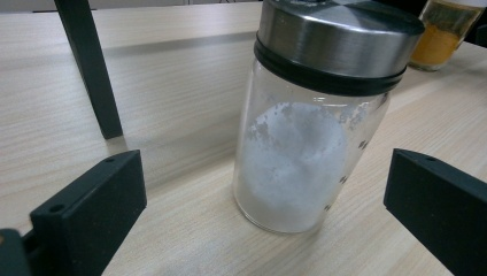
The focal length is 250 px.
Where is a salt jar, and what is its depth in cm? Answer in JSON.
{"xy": [333, 47], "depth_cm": 8.0}
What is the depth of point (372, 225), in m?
0.159
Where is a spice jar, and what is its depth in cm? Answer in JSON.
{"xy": [448, 16], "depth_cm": 32.2}
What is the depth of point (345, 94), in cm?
8.9
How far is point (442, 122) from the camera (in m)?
0.266
